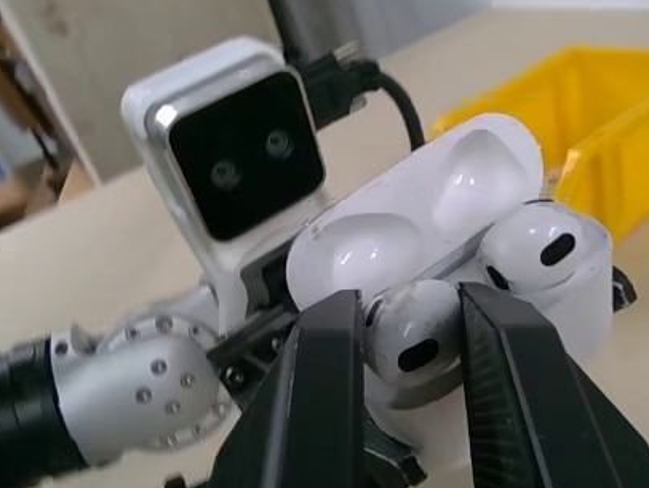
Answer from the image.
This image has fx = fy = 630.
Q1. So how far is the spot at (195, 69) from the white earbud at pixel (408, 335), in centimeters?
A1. It comes to 11.7 centimeters.

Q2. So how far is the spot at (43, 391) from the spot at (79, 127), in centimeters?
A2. It comes to 92.4 centimeters.

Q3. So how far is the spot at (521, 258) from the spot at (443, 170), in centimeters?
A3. It comes to 2.3 centimeters.

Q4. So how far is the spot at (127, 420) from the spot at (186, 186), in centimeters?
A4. It comes to 10.6 centimeters.

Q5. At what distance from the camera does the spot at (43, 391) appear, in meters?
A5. I'd say 0.238 meters.

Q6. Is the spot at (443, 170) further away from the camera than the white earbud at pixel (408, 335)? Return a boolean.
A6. true

